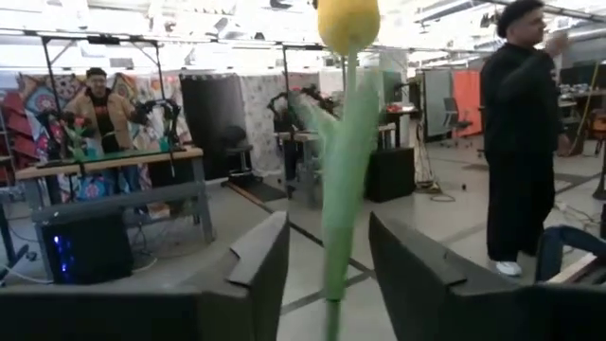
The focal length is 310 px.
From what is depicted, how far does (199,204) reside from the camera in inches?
111.10

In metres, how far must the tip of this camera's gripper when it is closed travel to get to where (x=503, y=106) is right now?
1.845

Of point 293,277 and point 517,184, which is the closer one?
point 517,184

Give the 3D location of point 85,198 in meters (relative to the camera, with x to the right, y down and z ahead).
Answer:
(-1.780, 0.206, 2.465)

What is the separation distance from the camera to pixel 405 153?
354.3 cm

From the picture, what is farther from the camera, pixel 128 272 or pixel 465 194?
pixel 465 194

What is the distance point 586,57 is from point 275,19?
14.910 ft

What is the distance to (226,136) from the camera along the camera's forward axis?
4925 millimetres

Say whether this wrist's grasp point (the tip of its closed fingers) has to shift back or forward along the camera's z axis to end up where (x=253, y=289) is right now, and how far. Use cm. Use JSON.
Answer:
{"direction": "back", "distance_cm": 5.2}

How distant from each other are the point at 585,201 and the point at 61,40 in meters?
5.486

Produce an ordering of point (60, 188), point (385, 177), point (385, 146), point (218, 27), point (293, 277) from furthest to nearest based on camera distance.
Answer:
point (218, 27)
point (385, 146)
point (385, 177)
point (60, 188)
point (293, 277)

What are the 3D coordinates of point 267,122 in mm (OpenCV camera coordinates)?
(-616, -827, 5043)

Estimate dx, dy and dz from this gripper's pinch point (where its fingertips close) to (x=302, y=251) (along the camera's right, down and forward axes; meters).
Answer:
(-0.030, 0.617, 2.383)

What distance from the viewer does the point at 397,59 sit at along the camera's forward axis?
15.668ft

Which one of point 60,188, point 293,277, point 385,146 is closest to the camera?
point 293,277

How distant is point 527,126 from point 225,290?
195.4cm

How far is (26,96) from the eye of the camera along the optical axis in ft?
11.661

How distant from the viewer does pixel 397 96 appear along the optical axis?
4322 millimetres

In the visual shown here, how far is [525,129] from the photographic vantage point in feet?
5.231

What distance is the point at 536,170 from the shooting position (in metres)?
1.693

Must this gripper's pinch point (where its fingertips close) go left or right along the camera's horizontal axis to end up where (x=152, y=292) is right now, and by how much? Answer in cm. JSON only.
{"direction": "left", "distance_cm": 2.8}

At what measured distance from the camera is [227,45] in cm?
456.6

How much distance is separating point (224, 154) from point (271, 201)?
5.032 feet

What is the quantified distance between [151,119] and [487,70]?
279.2 cm

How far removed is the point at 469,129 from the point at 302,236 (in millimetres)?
4433

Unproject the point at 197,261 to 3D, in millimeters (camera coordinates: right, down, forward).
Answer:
(-863, 712, 2454)

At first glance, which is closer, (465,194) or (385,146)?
(465,194)
